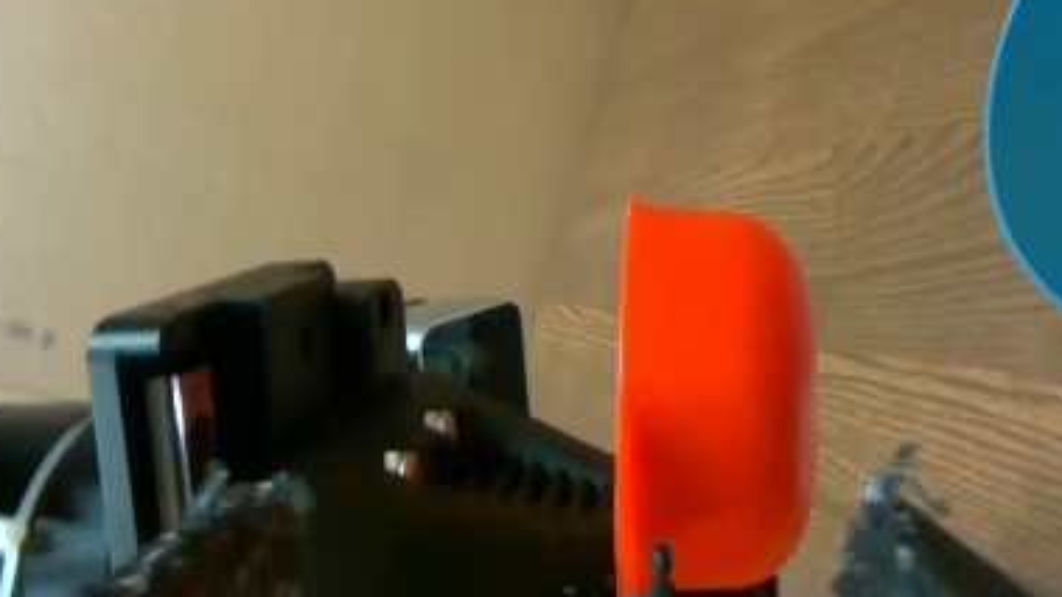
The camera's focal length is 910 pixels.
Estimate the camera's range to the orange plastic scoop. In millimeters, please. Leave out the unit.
122
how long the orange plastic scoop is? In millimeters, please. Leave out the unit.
52
